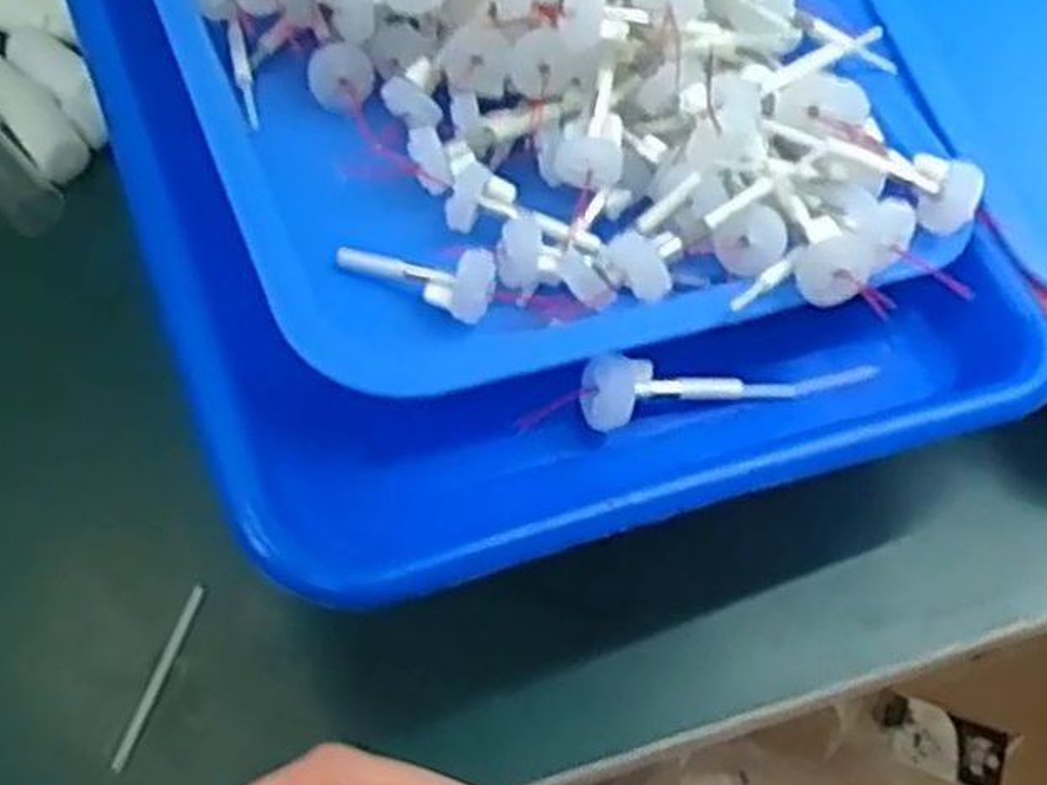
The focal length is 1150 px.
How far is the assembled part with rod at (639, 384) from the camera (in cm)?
34.2
